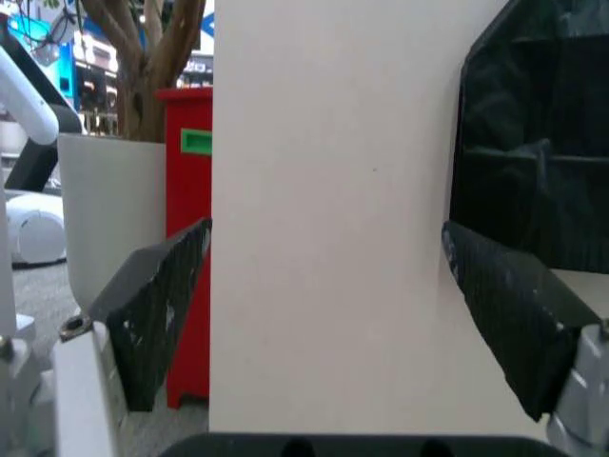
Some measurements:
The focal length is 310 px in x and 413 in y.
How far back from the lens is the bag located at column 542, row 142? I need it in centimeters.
Roughly 42.9 centimeters.
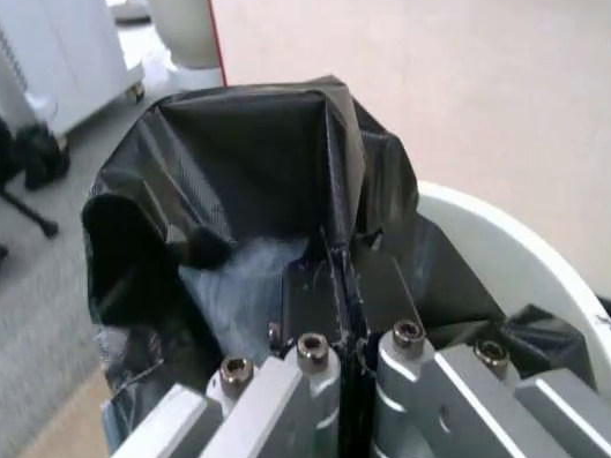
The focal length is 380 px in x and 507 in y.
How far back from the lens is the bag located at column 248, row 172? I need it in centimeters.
Roughly 13.7 centimeters.
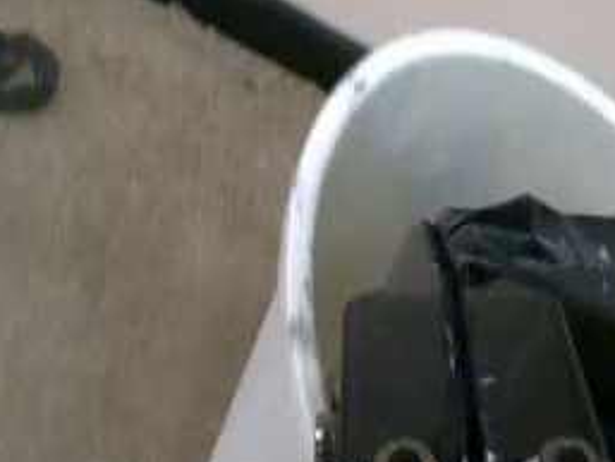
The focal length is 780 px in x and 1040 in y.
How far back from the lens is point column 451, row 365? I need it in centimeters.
Roughly 10.8 centimeters.
